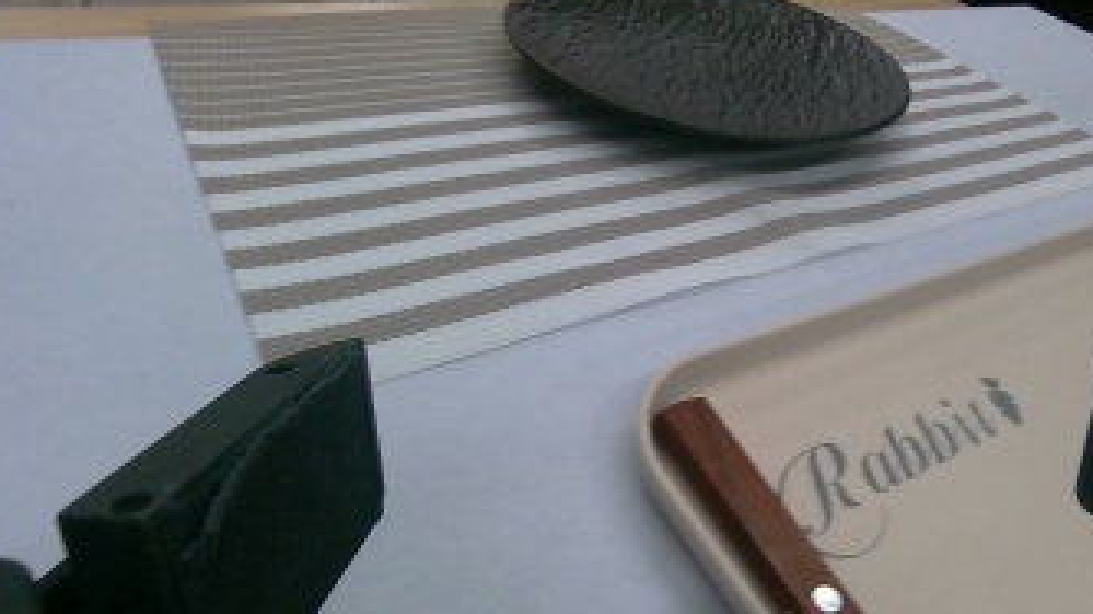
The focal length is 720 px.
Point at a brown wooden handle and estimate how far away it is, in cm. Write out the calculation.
Location: (799, 586)
Edges: (772, 602), (822, 565)
Span in pixels = sqrt((822 - 772)**2 + (602 - 565)**2) = 62 px
Physical span ~ 1.4 cm
Depth = focal length * physical span / span in pixels = 720 * 1.4 / 62 = 16.3 cm
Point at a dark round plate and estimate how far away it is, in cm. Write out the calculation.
Location: (694, 50)
Edges: (505, 13), (907, 99)
Span in pixels = sqrt((907 - 505)**2 + (99 - 13)**2) = 411 px
Physical span ~ 20.1 cm
Depth = focal length * physical span / span in pixels = 720 * 20.1 / 411 = 35.2 cm
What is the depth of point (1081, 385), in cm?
24.0
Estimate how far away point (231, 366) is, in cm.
19.0
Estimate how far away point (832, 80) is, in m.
0.378
